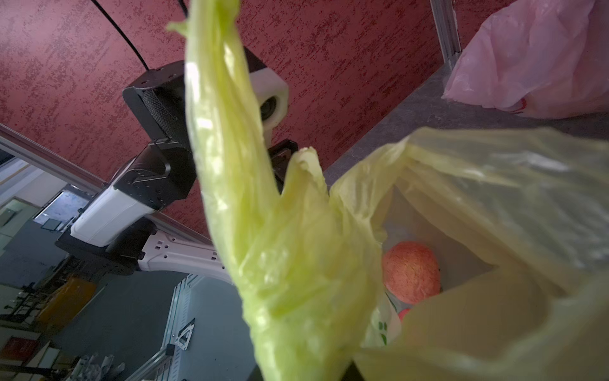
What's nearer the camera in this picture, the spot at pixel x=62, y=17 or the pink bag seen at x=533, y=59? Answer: The pink bag seen at x=533, y=59 is closer.
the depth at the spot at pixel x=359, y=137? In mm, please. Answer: About 756 mm from the camera.
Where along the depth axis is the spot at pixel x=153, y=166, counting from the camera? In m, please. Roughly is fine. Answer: The camera is 0.24 m from the spot at pixel x=153, y=166.
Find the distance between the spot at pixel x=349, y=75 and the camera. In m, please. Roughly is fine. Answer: I'd say 0.64 m.
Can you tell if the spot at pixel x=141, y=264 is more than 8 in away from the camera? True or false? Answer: True
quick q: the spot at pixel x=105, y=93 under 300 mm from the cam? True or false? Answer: False
